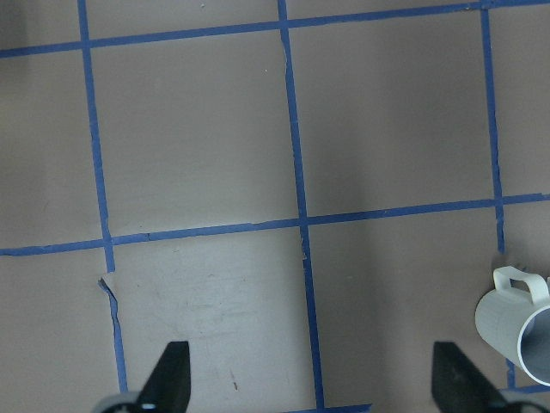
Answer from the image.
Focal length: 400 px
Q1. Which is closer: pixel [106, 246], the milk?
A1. can't see any milk

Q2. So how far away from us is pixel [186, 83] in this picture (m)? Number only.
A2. 0.480

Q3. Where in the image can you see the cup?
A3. [519, 323]

